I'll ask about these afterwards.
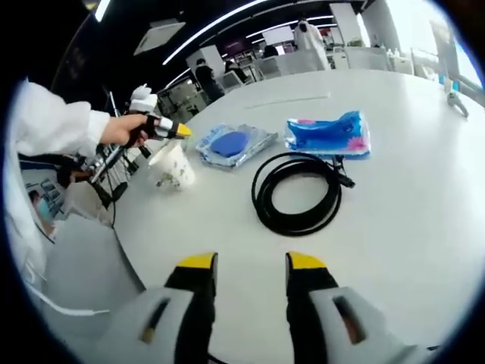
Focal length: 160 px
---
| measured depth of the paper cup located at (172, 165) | 25.9 cm |
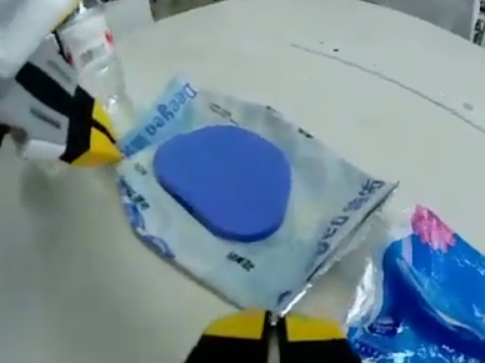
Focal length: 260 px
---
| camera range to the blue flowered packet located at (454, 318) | 7.9 cm |
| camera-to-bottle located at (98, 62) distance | 23.0 cm |
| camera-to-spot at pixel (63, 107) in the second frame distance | 14.8 cm |
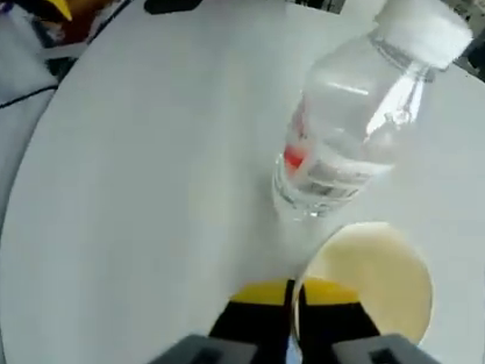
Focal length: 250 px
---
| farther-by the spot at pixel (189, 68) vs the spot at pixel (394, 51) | 19.7 cm |
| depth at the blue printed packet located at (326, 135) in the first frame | 22.3 cm |
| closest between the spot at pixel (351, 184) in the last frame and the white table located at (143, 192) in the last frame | the spot at pixel (351, 184) in the last frame |
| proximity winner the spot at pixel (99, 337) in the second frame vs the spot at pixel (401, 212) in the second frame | the spot at pixel (99, 337) in the second frame |
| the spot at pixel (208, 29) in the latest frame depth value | 29.1 cm |
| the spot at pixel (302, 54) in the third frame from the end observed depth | 108.6 cm |
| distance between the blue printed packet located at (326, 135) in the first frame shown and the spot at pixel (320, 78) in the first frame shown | 56.9 cm |
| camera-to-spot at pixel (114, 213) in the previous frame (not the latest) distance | 17.4 cm |
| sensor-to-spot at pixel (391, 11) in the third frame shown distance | 5.3 cm |
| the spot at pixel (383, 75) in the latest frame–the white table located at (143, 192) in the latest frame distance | 18.9 cm |
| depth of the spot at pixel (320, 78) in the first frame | 56.2 cm |
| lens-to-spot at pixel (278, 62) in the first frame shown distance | 120.0 cm |
